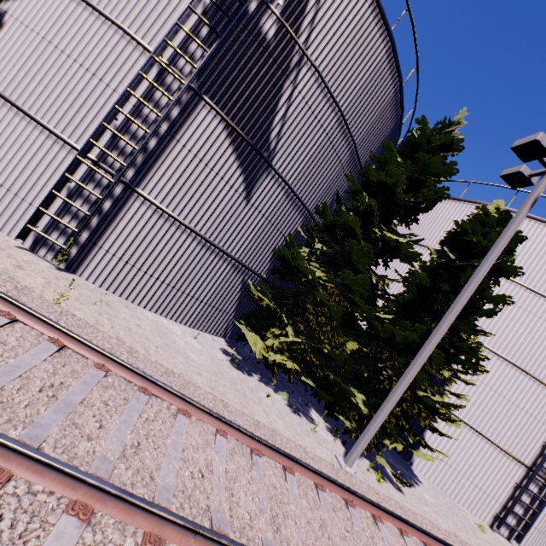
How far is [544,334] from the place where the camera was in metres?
11.2

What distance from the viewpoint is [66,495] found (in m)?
2.54

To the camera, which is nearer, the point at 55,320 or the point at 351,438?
the point at 55,320

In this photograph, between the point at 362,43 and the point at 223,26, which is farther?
the point at 362,43

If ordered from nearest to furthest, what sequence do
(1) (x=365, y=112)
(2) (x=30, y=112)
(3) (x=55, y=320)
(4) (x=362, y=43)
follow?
(3) (x=55, y=320), (2) (x=30, y=112), (4) (x=362, y=43), (1) (x=365, y=112)

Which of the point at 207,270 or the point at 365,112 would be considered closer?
the point at 207,270

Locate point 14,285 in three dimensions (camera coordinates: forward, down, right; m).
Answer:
(5.11, 0.23, -4.83)

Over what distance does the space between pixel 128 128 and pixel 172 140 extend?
3.57 ft

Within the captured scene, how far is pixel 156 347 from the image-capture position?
260 inches

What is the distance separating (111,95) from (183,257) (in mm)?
4461

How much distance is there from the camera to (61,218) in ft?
23.0

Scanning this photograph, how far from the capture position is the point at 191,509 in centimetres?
329

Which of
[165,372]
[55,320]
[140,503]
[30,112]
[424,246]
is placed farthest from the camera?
[424,246]

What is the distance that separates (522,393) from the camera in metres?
11.0

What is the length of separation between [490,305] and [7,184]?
680 inches

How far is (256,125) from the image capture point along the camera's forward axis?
811 centimetres

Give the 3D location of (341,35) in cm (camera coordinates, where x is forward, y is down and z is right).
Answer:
(841, -732, 212)

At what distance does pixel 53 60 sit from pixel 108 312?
6372mm

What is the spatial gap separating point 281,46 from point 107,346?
29.3 ft

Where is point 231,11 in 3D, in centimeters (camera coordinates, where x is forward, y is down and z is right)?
(724, -693, -110)

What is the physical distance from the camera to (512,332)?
11.5 metres

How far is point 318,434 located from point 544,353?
10238 mm

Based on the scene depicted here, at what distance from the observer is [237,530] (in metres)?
3.44
